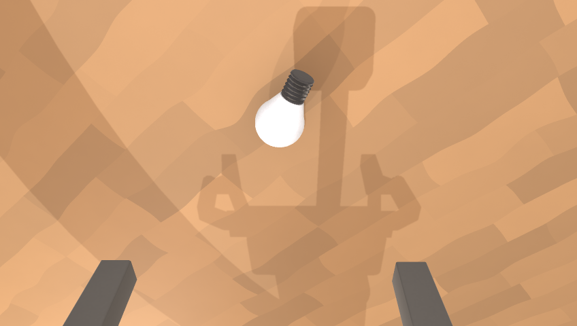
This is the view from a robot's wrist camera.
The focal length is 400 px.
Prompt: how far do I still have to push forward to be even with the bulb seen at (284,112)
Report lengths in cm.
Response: The bulb seen at (284,112) is 14.6 cm ahead.

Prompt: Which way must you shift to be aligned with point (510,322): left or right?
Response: Going by the photo, right.

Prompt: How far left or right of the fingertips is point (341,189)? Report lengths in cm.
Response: Probably 4.9 cm right.

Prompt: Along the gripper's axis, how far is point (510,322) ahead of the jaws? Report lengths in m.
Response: Estimated 0.179 m.

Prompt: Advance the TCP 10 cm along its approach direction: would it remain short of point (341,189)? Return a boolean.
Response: True

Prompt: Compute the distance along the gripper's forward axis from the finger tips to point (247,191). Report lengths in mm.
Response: Estimated 176 mm.

